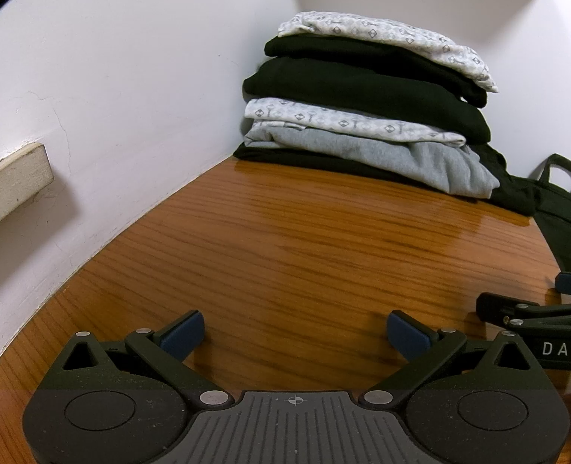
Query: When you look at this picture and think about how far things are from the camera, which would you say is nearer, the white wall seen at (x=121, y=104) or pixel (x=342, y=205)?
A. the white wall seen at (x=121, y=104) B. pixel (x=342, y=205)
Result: A.
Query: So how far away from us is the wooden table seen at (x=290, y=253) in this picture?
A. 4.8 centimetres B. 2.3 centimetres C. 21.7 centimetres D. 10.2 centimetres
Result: C.
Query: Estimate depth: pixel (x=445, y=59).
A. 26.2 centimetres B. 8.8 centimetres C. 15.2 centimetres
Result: A.
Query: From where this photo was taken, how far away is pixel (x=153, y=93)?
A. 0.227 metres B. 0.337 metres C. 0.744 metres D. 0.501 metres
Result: A.
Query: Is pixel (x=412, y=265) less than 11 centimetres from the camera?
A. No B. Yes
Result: A.
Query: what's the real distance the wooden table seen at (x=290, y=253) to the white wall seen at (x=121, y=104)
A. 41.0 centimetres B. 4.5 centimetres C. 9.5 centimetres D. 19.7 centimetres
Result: D.
